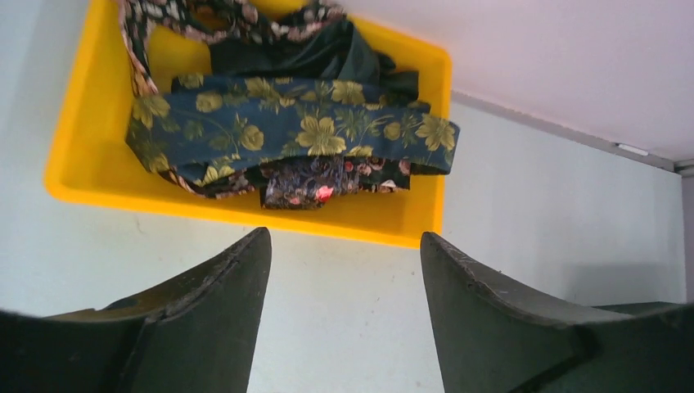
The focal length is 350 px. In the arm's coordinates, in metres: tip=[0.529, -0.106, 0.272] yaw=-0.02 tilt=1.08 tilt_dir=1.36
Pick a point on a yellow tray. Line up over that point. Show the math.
Yellow tray: at (97, 175)
Where the gripper would land: (266, 249)
Error right in the picture ≈ -0.160 m
Error up in the picture ≈ 0.066 m
Picture right, in the arm's axes = (cos(yaw), sin(yaw)) = (cos(-0.02), sin(-0.02)) = (1.000, -0.020)
Picture up, in the arm's axes = (-sin(yaw), cos(yaw)) = (0.020, 1.000)
Move = error right × picture right + error up × picture up = -0.160 × (1.000, -0.020) + 0.066 × (0.020, 1.000) = (-0.159, 0.069) m
New position = tip + move = (0.529, -0.106) + (-0.159, 0.069) = (0.370, -0.037) m
Distance to move = √((-0.159)² + 0.069²) = 0.173 m
Lined up before the move (within 0.02 m)? 0.173 ≥ 0.02, so no
